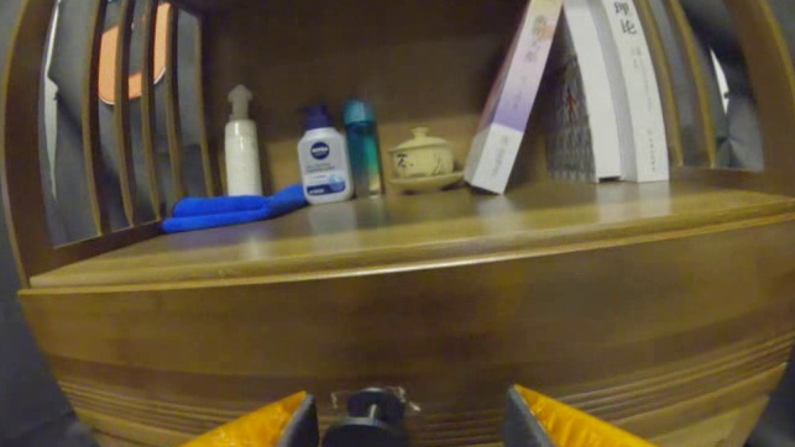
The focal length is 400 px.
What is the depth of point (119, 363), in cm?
19.1
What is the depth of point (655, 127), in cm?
29.8
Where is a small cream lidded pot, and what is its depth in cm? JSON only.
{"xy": [423, 157], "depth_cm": 43.3}
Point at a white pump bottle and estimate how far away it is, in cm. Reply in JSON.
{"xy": [241, 147], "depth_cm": 47.4}
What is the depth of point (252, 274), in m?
0.178
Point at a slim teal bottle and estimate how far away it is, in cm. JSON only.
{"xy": [361, 145], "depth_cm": 49.2}
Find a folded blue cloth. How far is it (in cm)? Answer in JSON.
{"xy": [230, 210], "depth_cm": 39.2}
